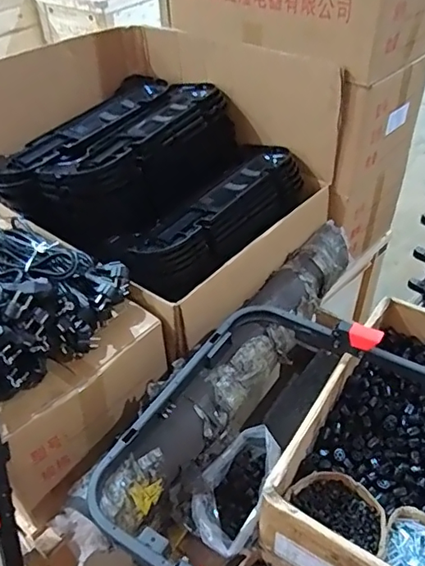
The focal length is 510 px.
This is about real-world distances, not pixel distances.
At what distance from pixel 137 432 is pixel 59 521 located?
16.6 cm

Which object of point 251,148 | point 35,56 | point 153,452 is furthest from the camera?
point 251,148

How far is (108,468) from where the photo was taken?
72.6 centimetres

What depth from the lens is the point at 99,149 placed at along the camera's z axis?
41.73 inches

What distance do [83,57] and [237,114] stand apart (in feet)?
1.24

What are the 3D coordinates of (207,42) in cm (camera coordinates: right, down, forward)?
(-1.1, -55.5, 122.2)

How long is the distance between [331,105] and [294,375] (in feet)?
1.95

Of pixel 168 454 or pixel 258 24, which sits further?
pixel 258 24

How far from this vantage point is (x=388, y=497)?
81.4cm

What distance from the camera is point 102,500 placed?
71.7 centimetres

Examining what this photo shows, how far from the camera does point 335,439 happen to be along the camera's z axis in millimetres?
905

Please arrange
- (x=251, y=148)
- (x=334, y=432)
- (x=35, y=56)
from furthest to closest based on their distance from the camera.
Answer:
(x=251, y=148) → (x=35, y=56) → (x=334, y=432)

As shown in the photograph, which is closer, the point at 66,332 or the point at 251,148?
the point at 66,332

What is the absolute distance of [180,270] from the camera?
0.98m

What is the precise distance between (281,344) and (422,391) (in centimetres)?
29.3

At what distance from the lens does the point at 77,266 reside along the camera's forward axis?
35.74 inches

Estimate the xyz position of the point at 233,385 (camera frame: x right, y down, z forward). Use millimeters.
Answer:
(37, 183, 880)

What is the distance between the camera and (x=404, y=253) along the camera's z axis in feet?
8.57

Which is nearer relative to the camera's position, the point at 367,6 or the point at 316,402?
the point at 316,402

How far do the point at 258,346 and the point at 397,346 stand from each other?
31.9 centimetres

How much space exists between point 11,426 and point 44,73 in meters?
0.80

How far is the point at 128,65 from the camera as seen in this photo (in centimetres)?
131.7

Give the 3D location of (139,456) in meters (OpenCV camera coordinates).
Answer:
(-0.112, 0.268, 0.766)
